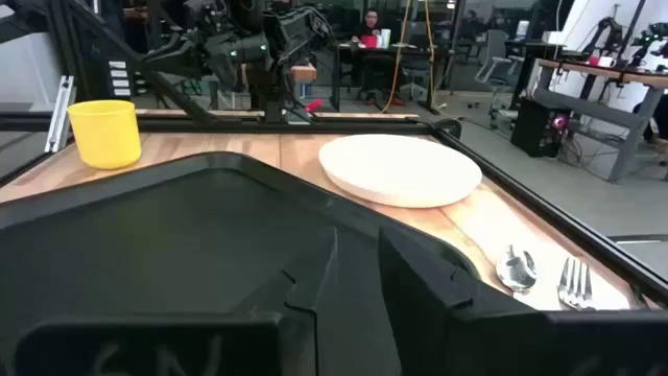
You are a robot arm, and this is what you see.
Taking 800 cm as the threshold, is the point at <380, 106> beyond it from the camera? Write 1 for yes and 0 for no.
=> 0
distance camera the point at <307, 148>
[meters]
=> 0.65 m
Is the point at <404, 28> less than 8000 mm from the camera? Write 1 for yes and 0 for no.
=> 1
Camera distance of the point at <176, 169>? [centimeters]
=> 52 cm
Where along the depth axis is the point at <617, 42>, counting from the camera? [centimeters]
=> 304 cm
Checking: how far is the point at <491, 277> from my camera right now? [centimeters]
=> 35 cm
